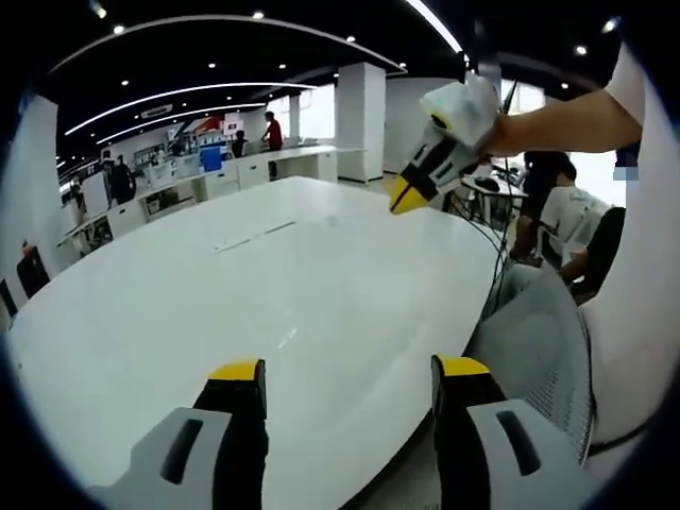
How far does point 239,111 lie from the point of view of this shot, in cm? About 558 cm
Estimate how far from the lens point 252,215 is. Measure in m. About 0.76 m
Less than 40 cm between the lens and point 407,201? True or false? True
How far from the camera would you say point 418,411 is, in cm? About 21 cm
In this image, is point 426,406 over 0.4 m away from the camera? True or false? False
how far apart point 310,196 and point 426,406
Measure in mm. About 877 mm
